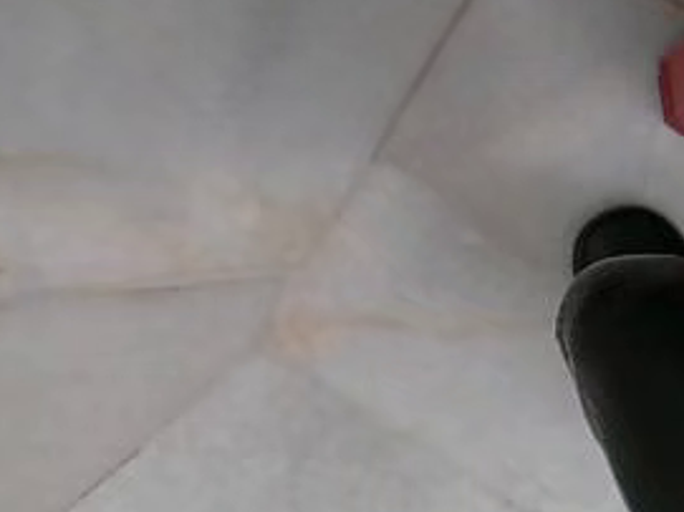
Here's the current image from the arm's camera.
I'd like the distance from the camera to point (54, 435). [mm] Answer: 691 millimeters
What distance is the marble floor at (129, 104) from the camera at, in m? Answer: 0.655 meters
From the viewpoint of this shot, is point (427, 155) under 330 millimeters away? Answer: no
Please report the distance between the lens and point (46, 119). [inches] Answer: 26.1 inches
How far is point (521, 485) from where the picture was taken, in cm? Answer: 66.2 centimeters
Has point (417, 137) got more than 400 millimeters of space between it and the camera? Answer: yes
